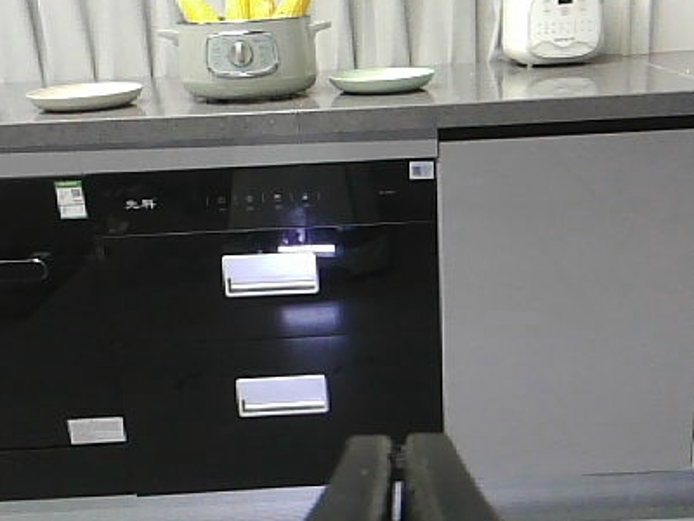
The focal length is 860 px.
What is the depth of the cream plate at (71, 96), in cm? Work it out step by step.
Actual size: about 18.2 cm
Edge pixels: (26, 96), (136, 96)
Size in the image = 136 - 26 = 110 px
Distance from the camera = focal length * actual size / size in the image = 860 * 18.2 / 110 = 142.3 cm
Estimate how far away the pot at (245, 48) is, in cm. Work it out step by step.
Actual size: about 12.4 cm
Edge pixels: (244, 21), (248, 97)
Size in the image = sqrt((248 - 244)^2 + (97 - 21)^2) = 76 px
Distance from the camera = focal length * actual size / size in the image = 860 * 12.4 / 76 = 140.3 cm
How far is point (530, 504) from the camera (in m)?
1.678
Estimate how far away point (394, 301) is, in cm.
152.2
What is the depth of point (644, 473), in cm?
166.2
